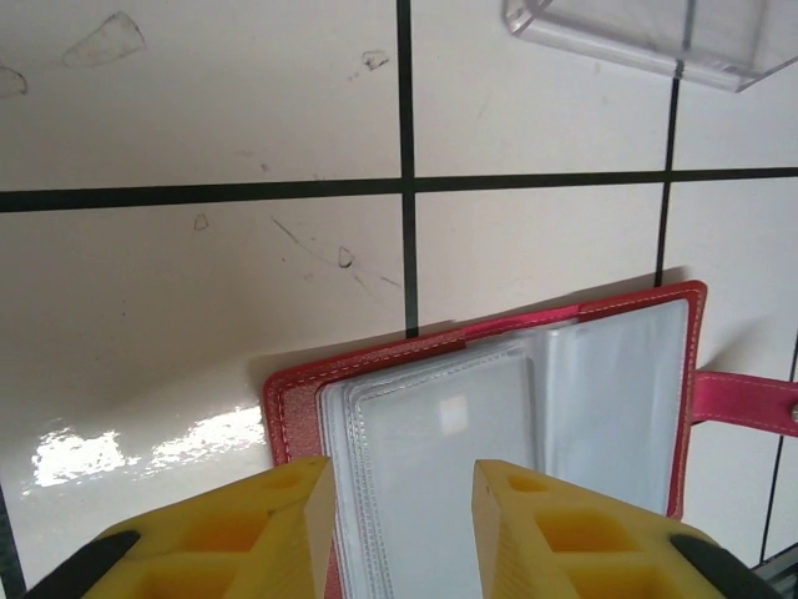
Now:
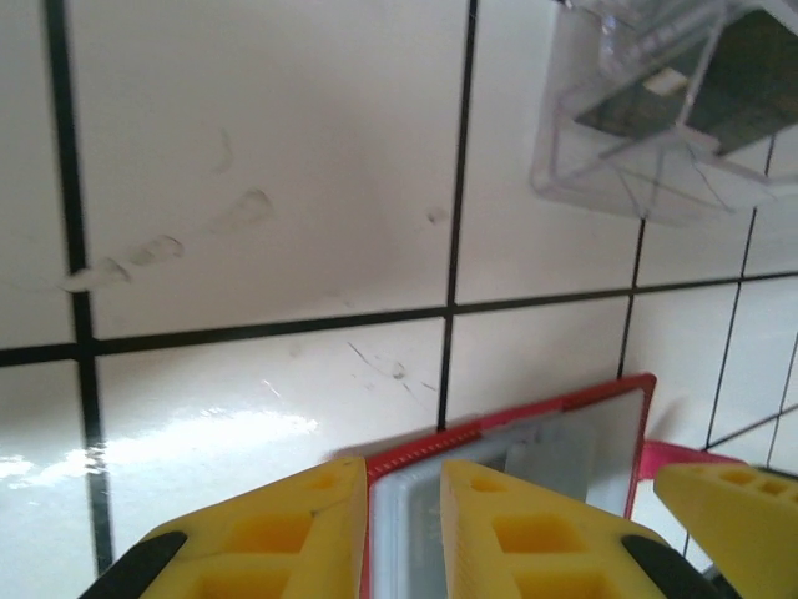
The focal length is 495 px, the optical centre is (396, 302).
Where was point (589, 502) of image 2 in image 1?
[625, 440]
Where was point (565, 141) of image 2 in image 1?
out of view
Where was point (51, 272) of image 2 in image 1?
out of view
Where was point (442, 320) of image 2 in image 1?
[400, 197]
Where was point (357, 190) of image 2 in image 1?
[259, 20]
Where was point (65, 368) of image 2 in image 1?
out of view
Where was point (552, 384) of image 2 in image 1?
[564, 290]
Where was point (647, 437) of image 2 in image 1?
[705, 363]
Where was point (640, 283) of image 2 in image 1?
[678, 167]
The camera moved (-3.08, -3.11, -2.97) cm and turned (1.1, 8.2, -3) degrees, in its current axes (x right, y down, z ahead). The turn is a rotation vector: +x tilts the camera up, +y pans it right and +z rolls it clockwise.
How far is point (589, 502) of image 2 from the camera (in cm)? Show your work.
Same point in image 1: (625, 440)
Lens distortion: small
With the camera's turn undone = (625, 440) rotated by (-1.1, -8.2, 3) degrees = (538, 452)
Parallax in x = 538 - 589 = -51 px
Pixels from centre = 538 - 396 = 142 px
Depth = (focal length × move right - pixels from centre × move ahead) / parallax = (495 × (-3.08) - 142 × (-2.97)) / (-51) = (-1524.6 - (-421.74)) / (-51) = -1102.86 / (-51) = 21.6 cm
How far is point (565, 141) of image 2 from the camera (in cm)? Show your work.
Same point in image 1: out of view, so can't triangulate
Depth ≈ 16.6 cm
